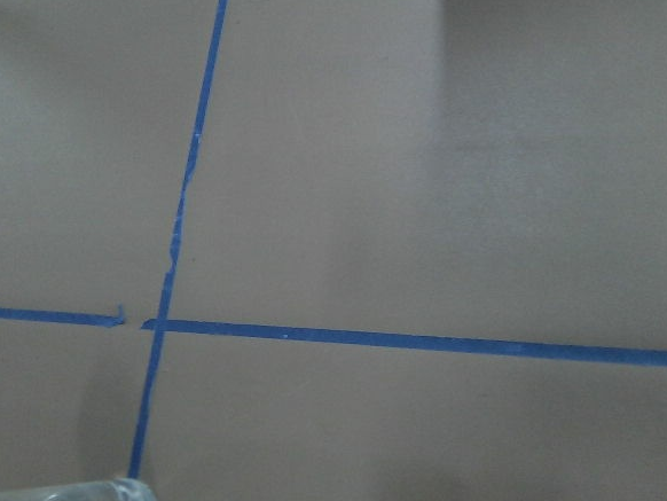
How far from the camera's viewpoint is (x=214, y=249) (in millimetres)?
452

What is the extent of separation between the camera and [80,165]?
20.51 inches

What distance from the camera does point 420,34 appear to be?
45.7 centimetres

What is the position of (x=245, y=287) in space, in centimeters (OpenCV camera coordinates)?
(-7.2, 3.0, 43.3)

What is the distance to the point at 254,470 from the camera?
0.39 m

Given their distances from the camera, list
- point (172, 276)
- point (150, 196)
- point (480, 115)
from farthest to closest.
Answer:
point (150, 196)
point (172, 276)
point (480, 115)

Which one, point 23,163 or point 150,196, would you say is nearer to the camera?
point 150,196

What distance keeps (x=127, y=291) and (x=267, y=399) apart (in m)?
0.16

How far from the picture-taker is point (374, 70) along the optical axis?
0.46 metres

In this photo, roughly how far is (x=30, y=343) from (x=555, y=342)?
440mm

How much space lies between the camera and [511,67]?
1.396ft

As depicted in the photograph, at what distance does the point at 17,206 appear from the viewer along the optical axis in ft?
1.74

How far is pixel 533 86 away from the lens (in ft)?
1.36

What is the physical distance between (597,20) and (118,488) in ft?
1.68

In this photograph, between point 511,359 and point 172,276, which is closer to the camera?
point 511,359

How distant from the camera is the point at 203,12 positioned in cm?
53.6

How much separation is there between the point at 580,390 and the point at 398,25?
329 mm

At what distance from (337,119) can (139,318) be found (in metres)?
0.24

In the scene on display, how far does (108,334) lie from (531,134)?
38.4 centimetres

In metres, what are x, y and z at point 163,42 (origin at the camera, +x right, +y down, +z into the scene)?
(-0.174, -0.212, 0.539)

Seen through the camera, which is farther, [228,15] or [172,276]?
[228,15]

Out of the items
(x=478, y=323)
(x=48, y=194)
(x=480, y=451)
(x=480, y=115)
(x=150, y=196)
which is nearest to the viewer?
(x=480, y=451)

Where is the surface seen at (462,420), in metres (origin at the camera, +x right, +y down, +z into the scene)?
(0.087, 0.115, 0.360)
